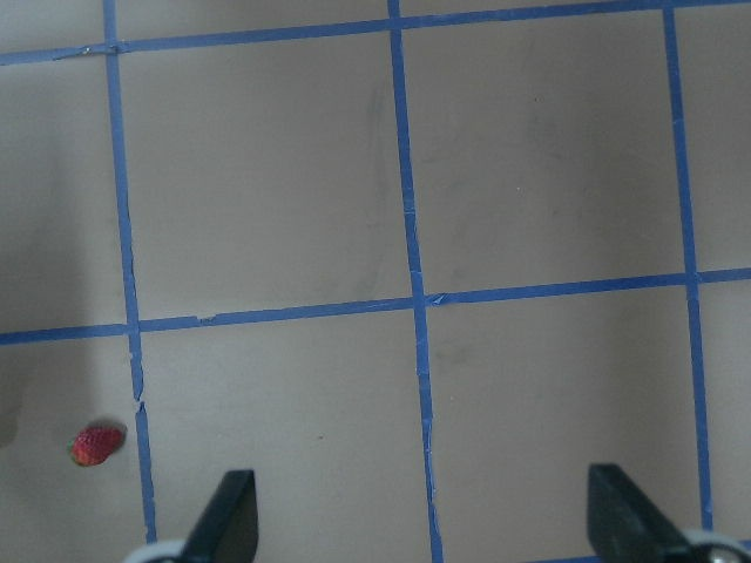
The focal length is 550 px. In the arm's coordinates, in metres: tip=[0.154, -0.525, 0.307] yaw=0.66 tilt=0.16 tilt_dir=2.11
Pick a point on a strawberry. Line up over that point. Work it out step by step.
Strawberry: at (95, 442)
Where the gripper would land: (389, 369)
Gap right in the image ≈ -0.239 m
Gap up in the image ≈ -0.052 m
Image right, in the arm's axes = (cos(yaw), sin(yaw)) = (cos(0.66), sin(0.66)) = (0.790, 0.613)
Image up, in the arm's axes = (-sin(yaw), cos(yaw)) = (-0.613, 0.790)
Move = gap right * image right + gap up * image up = -0.239 * (0.790, 0.613) + (-0.052) * (-0.613, 0.790) = (-0.157, -0.188) m
Goal = tip + move = (0.154, -0.525) + (-0.157, -0.188) = (-0.003, -0.713) m
Length of the move = sqrt((-0.157)^2 + (-0.188)^2) = 0.245 m
Already lined up (within 0.02 m)? 0.245 >= 0.02, so no
